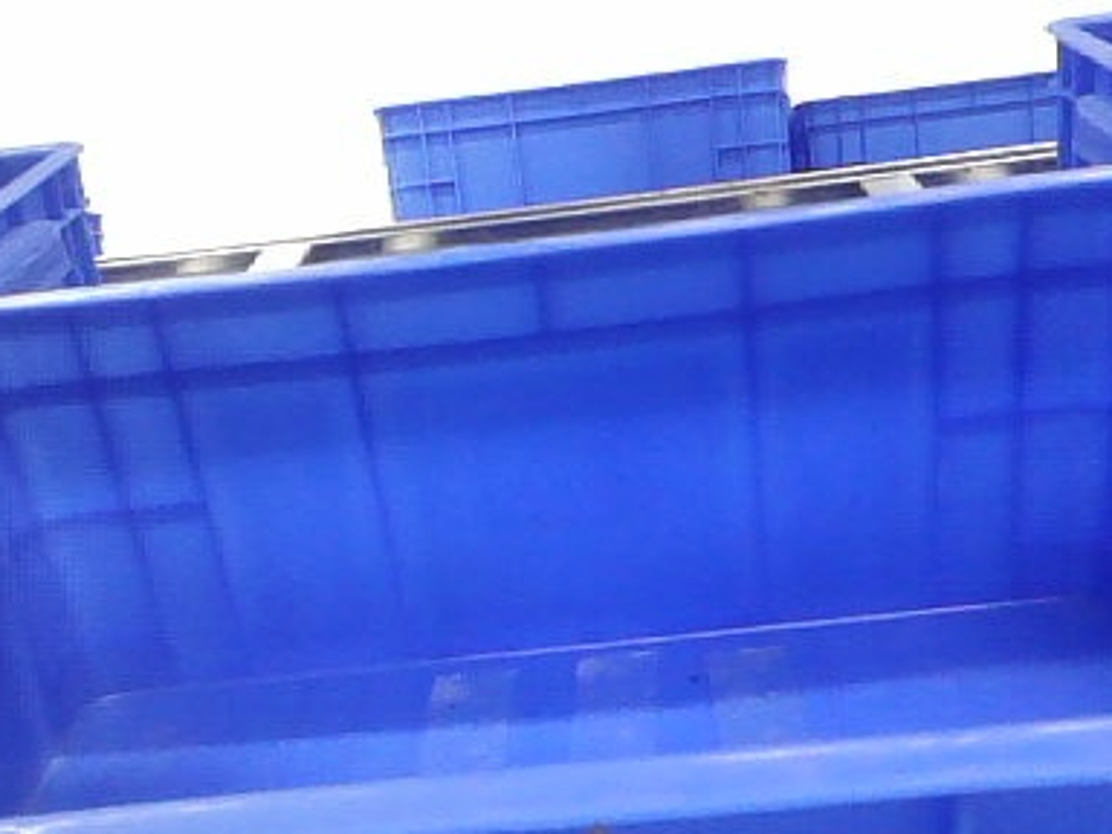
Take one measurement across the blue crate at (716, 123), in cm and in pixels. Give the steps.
True size ≈ 42.7 cm
Edge pixels: (390, 165), (789, 115)
Size in the image = √((789 - 390)² + (165 - 115)²) = 402 px
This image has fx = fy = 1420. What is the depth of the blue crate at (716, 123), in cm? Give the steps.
Distance from the camera = focal length × true size / size in the image = 1420 × 42.7 / 402 = 150.8 cm
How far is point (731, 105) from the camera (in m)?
1.511
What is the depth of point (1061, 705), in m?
0.487
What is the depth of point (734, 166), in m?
1.520
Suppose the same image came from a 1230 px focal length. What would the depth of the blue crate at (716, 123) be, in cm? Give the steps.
Distance from the camera = focal length × true size / size in the image = 1230 × 42.7 / 402 = 130.6 cm
